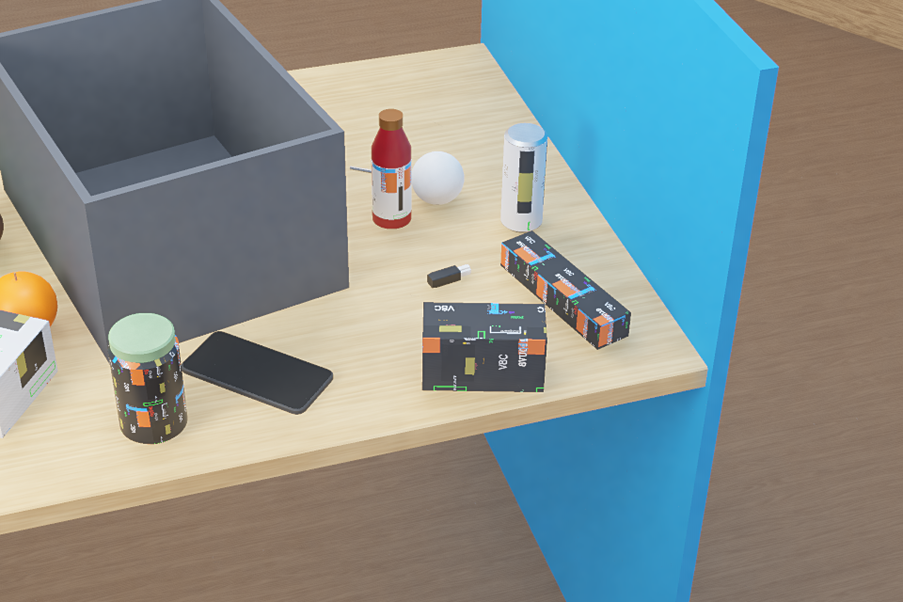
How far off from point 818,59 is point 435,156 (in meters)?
2.13

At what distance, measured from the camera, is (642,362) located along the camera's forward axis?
1746 millimetres

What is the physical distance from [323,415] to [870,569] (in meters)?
1.21

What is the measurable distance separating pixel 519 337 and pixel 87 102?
2.275ft

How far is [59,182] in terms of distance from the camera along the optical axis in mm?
1669

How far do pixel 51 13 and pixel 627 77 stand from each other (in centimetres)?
251.3

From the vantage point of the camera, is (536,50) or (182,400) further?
(536,50)

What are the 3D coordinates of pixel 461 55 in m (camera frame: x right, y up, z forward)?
(0.015, 0.368, 2.299)

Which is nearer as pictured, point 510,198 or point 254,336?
point 254,336

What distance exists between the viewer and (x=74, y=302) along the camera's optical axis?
5.906 ft

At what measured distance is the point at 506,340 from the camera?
1.66m

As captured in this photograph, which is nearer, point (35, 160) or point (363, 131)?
point (35, 160)

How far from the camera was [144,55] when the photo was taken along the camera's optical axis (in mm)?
1981

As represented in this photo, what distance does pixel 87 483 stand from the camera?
158.0 centimetres

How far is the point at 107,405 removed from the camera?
167.4cm

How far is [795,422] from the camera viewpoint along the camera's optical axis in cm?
277.3

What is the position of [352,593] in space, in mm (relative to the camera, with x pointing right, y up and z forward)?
(-157, -464, 2441)
